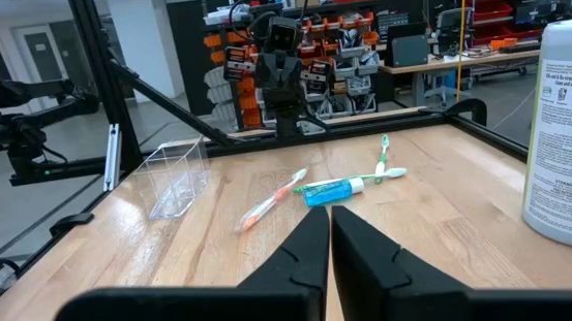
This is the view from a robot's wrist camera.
| depth at the point at [342, 20] (inches) | 86.5 |
| deeper object, the point at [512, 250] vs the point at [108, 42] | point at [108, 42] |
| estimated depth of the point at [30, 60] (inches) | 182.0 |
| closest between the point at [421, 242] and the point at [192, 45] | point at [421, 242] |
